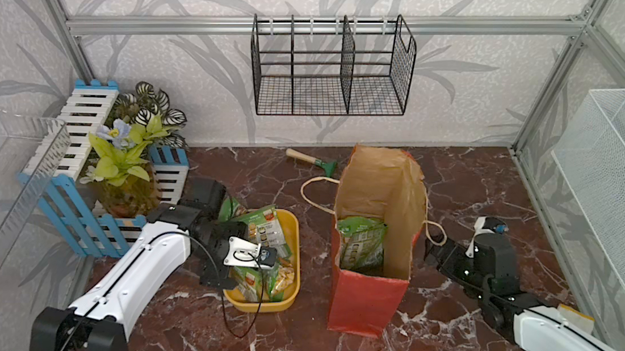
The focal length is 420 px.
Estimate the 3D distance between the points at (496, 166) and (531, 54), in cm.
31.0
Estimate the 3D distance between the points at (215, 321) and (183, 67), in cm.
63.1
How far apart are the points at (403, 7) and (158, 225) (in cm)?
73.5
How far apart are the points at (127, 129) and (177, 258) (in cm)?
40.0
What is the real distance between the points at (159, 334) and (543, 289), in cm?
85.5
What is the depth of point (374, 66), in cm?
107.8
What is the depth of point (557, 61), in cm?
105.7
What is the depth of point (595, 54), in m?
0.922
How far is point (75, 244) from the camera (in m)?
0.969
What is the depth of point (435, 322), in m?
0.903
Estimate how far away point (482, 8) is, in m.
0.961
